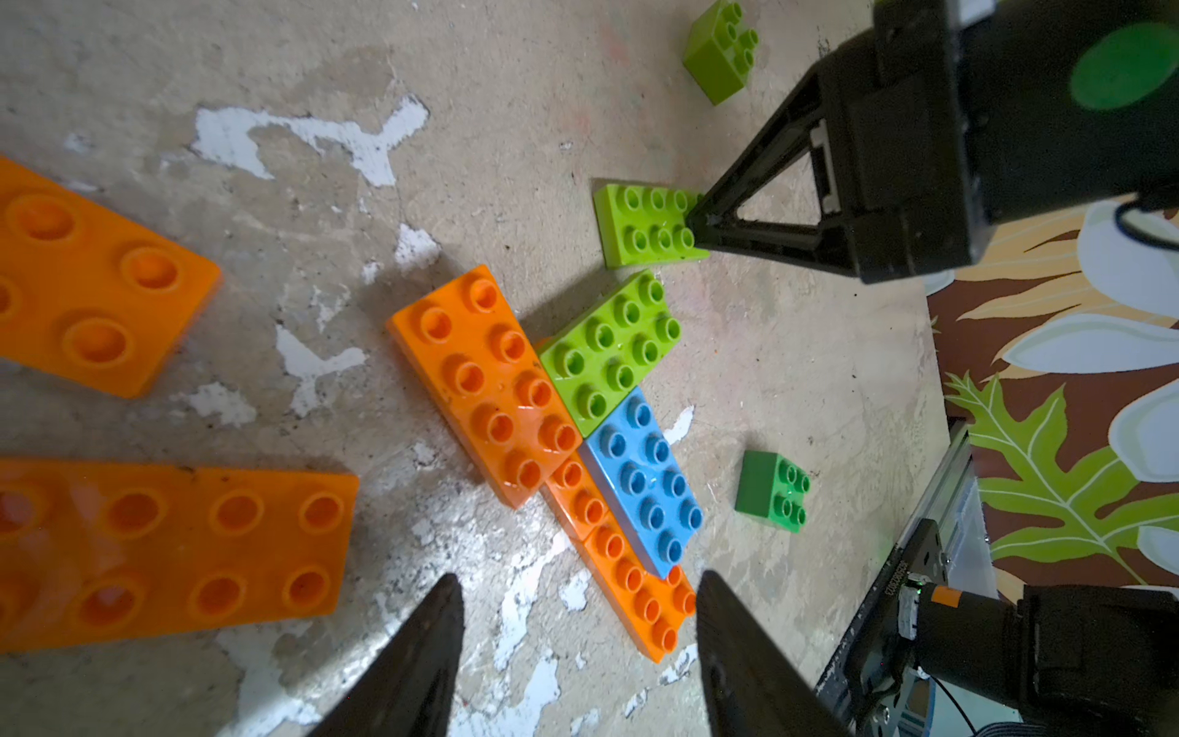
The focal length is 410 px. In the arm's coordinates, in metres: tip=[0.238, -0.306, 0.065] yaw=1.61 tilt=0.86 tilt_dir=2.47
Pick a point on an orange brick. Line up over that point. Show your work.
Orange brick: pixel (137, 551)
Spot straight below the gripper: (485, 543)
Error right in the image ≈ -0.081 m
Error up in the image ≈ 0.014 m
Image right, in the arm's axes = (cos(yaw), sin(yaw)) = (cos(1.61), sin(1.61)) = (-0.039, 0.999)
Image up, in the arm's axes = (-sin(yaw), cos(yaw)) = (-0.999, -0.039)
Move = error right * image right + error up * image up = -0.081 * (-0.039, 0.999) + 0.014 * (-0.999, -0.039) = (-0.011, -0.081) m
New position = tip + move = (0.238, -0.306) + (-0.011, -0.081) = (0.227, -0.387) m
Distance to move = sqrt((-0.011)^2 + (-0.081)^2) = 0.082 m
Lined up before the move (within 0.02 m)? 0.082 >= 0.02, so no
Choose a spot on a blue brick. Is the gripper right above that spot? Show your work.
Blue brick: pixel (632, 467)
Spot straight below the gripper: (485, 543)
Error right in the image ≈ 0.047 m
Error up in the image ≈ 0.022 m
Image right, in the arm's axes = (cos(yaw), sin(yaw)) = (cos(1.61), sin(1.61)) = (-0.039, 0.999)
Image up, in the arm's axes = (-sin(yaw), cos(yaw)) = (-0.999, -0.039)
Move = error right * image right + error up * image up = 0.047 * (-0.039, 0.999) + 0.022 * (-0.999, -0.039) = (-0.024, 0.046) m
New position = tip + move = (0.238, -0.306) + (-0.024, 0.046) = (0.214, -0.260) m
Distance to move = sqrt((-0.024)^2 + 0.046^2) = 0.052 m
Lined up (within 0.02 m)? 0.052 >= 0.02, so no
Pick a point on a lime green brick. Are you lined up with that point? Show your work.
Lime green brick: pixel (599, 357)
Spot straight below the gripper: (485, 543)
Error right in the image ≈ 0.033 m
Error up in the image ≈ 0.060 m
Image right, in the arm's axes = (cos(yaw), sin(yaw)) = (cos(1.61), sin(1.61)) = (-0.039, 0.999)
Image up, in the arm's axes = (-sin(yaw), cos(yaw)) = (-0.999, -0.039)
Move = error right * image right + error up * image up = 0.033 * (-0.039, 0.999) + 0.060 * (-0.999, -0.039) = (-0.061, 0.031) m
New position = tip + move = (0.238, -0.306) + (-0.061, 0.031) = (0.177, -0.275) m
Distance to move = sqrt((-0.061)^2 + 0.031^2) = 0.068 m
Lined up (within 0.02 m)? 0.068 >= 0.02, so no
